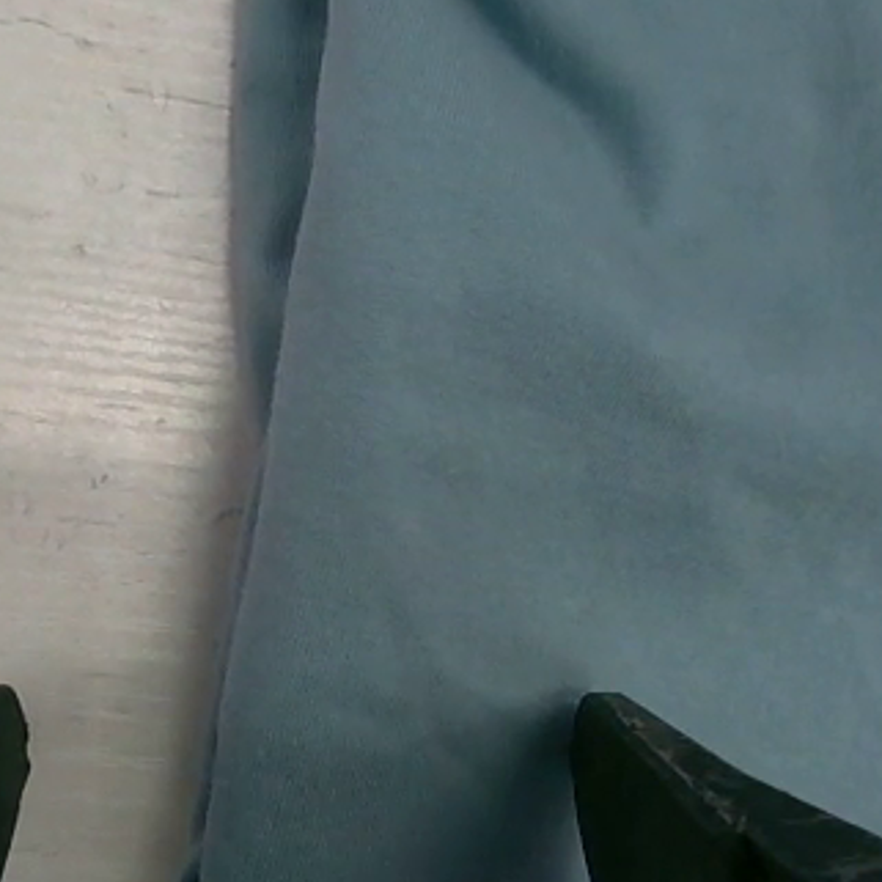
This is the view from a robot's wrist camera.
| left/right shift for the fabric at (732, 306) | right by 6.3 cm |
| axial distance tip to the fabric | 5.0 cm |
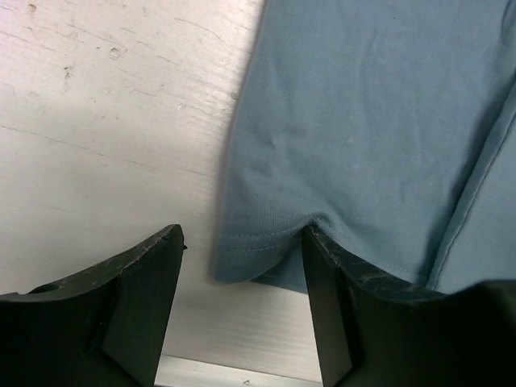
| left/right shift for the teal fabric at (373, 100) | right by 6.5 cm |
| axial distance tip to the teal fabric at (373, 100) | 5.4 cm |
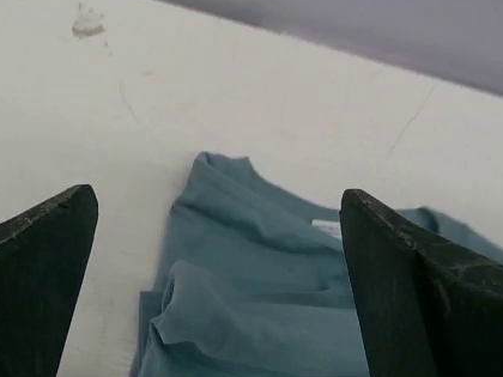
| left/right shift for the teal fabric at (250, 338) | right by 1.6 cm |
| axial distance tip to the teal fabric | 0.6 cm |
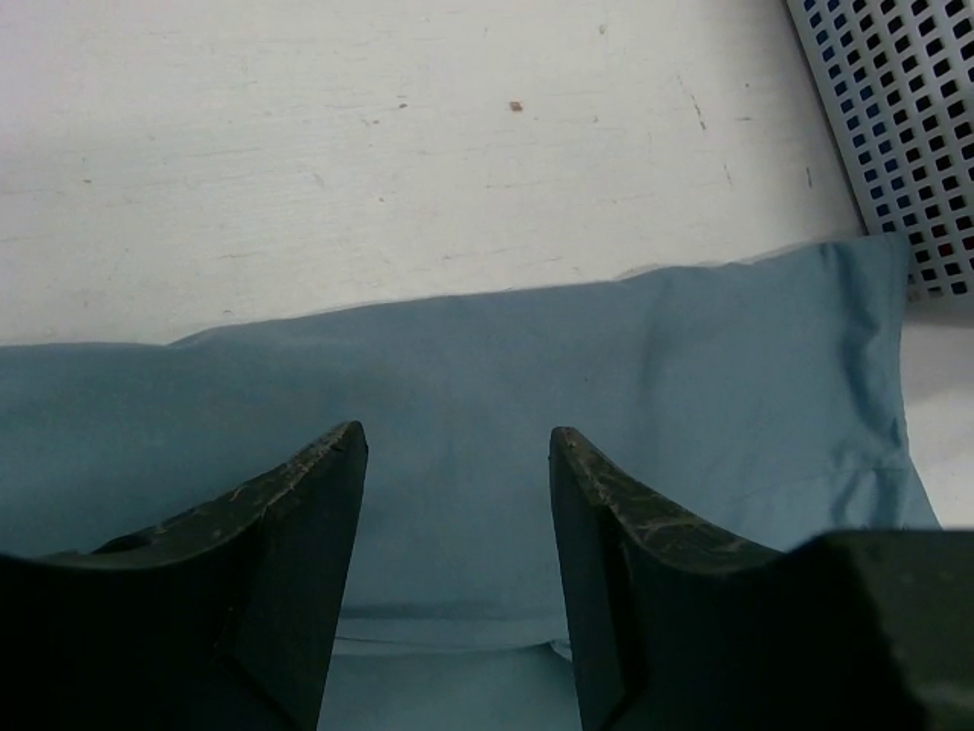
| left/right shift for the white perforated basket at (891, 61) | right by 21.7 cm |
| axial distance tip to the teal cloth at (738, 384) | 10.5 cm |
